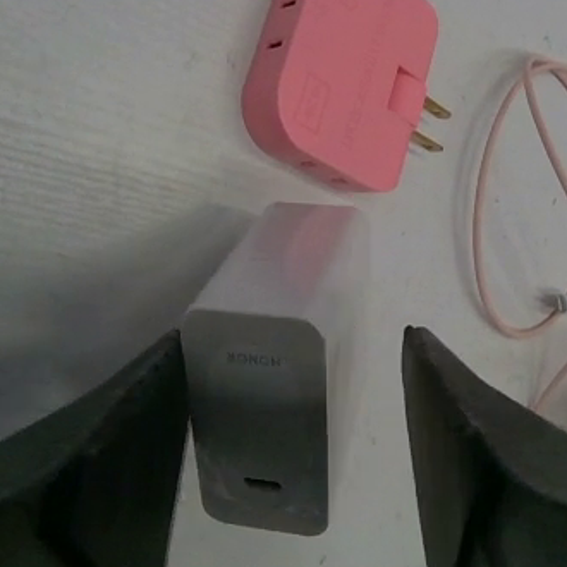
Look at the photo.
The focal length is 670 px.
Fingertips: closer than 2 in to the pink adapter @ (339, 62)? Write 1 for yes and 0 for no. 0
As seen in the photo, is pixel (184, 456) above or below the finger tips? below
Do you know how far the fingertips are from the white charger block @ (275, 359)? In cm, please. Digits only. 2.4
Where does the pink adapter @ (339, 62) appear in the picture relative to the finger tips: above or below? above
